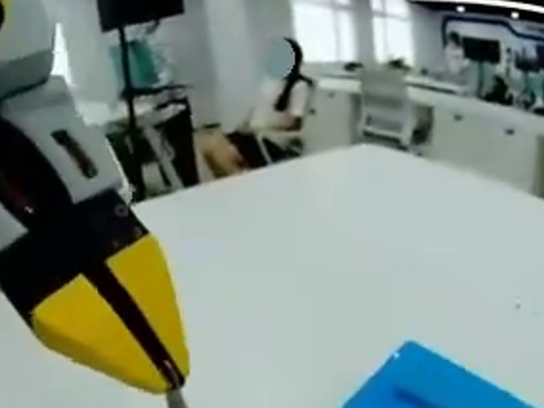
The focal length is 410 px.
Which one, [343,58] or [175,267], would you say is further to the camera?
[343,58]

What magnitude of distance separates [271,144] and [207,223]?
172.5cm

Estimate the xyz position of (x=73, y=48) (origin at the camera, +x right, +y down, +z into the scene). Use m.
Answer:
(-2.036, -1.799, 3.859)

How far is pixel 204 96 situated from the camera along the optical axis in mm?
4882

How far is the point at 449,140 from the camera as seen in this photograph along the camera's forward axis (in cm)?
261.7

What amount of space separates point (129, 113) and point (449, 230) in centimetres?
158.5

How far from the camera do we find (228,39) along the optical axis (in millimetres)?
4137

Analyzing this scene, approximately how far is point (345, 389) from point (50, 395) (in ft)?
0.960

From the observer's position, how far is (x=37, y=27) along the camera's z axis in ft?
0.384

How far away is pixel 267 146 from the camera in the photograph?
7.771 feet

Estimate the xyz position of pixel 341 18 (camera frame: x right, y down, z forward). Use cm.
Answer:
(117.4, -274.9, 556.1)

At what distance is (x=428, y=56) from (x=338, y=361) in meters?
6.893

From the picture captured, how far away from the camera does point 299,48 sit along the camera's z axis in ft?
7.869

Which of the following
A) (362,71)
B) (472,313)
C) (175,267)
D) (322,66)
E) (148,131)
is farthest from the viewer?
(322,66)

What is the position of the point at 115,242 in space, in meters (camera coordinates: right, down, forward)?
(-0.050, 0.012, 0.123)

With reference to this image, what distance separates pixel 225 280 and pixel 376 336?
216mm

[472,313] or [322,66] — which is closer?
[472,313]

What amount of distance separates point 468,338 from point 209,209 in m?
0.516

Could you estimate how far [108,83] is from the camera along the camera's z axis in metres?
4.165

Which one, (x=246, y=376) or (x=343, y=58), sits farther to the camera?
(x=343, y=58)

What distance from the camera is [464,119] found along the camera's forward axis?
8.188 ft

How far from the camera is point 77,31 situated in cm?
384.8

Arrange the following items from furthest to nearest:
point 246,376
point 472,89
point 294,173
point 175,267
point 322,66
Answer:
1. point 322,66
2. point 472,89
3. point 294,173
4. point 175,267
5. point 246,376
